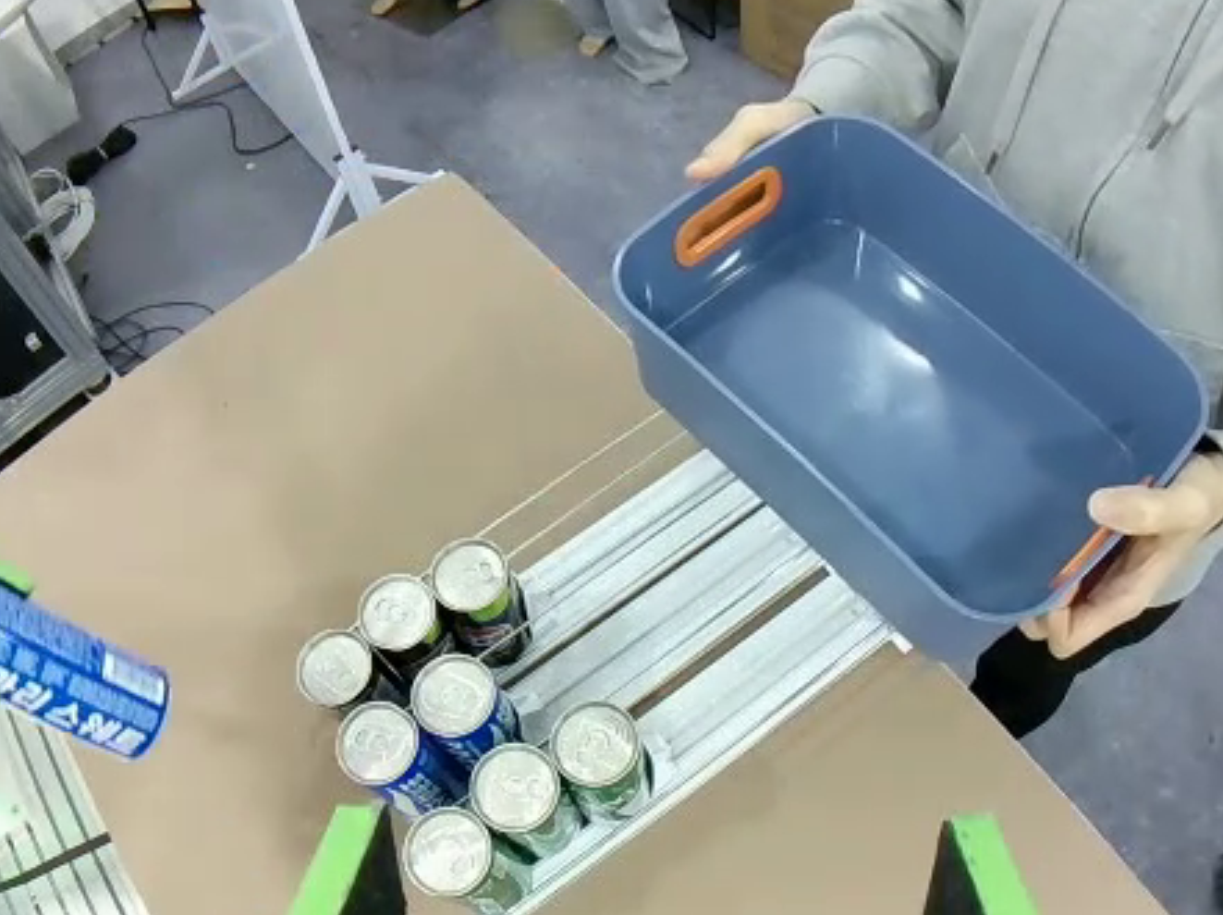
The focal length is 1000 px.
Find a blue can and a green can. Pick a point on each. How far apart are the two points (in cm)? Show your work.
Blue can: at (461, 705), depth ≈ 57.8 cm
Green can: at (456, 858), depth ≈ 54.1 cm
Offset in the image plane ≈ 8.2 cm
Depth offset = 57.8 − 54.1 = 3.7 cm
Total distance = √(offset in the image plane² + depth offset²) = √(8.2² + 3.7²) = 9.0 cm
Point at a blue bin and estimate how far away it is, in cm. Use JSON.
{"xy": [899, 364], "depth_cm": 58.5}
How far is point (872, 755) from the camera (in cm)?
69.2
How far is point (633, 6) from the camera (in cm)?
206.8
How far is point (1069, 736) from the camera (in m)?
1.58
